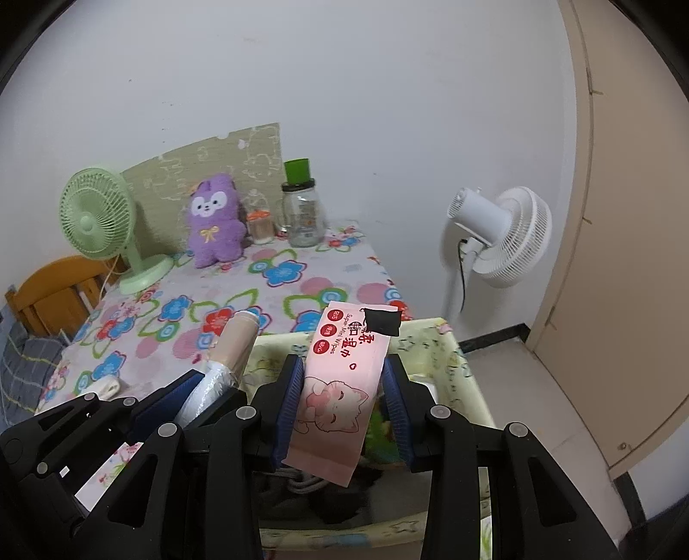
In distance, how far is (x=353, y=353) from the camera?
0.403 feet

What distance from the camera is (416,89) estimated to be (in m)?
0.51

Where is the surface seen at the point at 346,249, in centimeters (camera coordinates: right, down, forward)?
(0.8, -9.5, 53.9)

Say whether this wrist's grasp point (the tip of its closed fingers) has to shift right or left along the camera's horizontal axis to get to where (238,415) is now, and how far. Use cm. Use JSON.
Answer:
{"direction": "left", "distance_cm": 3.4}

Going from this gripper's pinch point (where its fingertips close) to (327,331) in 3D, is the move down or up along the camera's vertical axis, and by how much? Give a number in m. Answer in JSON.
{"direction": "up", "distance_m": 0.019}

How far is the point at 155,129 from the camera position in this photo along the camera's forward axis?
44.6 cm

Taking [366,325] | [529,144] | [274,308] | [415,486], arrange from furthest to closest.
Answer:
[529,144] > [274,308] > [415,486] > [366,325]

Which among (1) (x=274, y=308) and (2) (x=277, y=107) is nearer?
(1) (x=274, y=308)

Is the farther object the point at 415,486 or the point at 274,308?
the point at 274,308

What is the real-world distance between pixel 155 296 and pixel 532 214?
0.85 metres

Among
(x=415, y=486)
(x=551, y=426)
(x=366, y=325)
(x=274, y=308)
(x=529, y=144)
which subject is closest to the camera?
(x=366, y=325)

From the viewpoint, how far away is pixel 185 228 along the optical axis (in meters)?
0.61

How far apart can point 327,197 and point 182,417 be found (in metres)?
0.63

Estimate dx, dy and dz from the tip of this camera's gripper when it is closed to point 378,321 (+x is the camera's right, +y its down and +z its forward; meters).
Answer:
(0.017, -0.024, 0.004)

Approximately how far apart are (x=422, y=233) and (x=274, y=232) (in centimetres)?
42.5

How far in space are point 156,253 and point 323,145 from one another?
0.55 meters

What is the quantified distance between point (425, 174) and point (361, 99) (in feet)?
0.88

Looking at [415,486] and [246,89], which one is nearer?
[415,486]

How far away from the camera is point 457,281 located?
0.88 m

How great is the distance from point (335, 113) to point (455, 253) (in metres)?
0.56

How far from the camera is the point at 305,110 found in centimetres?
51.4

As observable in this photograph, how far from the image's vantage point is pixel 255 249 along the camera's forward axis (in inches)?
23.01

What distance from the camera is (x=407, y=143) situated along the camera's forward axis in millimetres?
594

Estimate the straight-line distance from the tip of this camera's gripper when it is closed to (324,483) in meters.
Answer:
0.09

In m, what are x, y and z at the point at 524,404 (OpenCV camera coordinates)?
(0.790, 0.472, 0.885)

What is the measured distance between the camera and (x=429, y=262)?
81.1 cm

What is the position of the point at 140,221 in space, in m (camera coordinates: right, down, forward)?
(-0.567, -0.209, 0.566)
